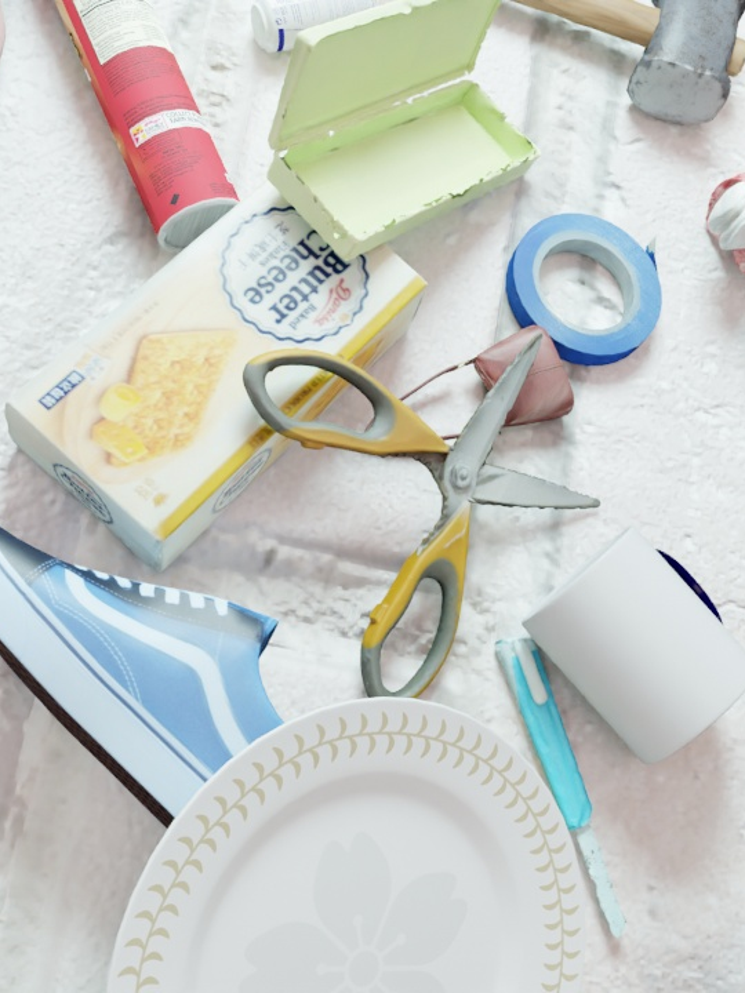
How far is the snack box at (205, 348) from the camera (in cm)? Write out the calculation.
Opposite edges: (104, 523), (385, 247)
True size parallel to the image plane ≈ 20.7 cm
Size in the image = √((385 - 104)² + (523 - 247)²) = 394 px
Focal length ≈ 1270 px
Depth = focal length × true size / size in the image = 1270 × 20.7 / 394 = 66.7 cm
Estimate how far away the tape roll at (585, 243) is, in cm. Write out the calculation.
Opposite edges: (504, 289), (660, 289)
True size parallel to the image plane ≈ 9.3 cm
Size in the image = 660 - 504 = 156 px
Depth = focal length × true size / size in the image = 1270 × 9.3 / 156 = 75.7 cm
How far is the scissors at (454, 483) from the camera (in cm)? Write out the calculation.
Opposite edges: (280, 350), (416, 697)
True size parallel to the image plane ≈ 19.5 cm
Size in the image = √((416 - 280)² + (697 - 350)²) = 373 px
Depth = focal length × true size / size in the image = 1270 × 19.5 / 373 = 66.4 cm
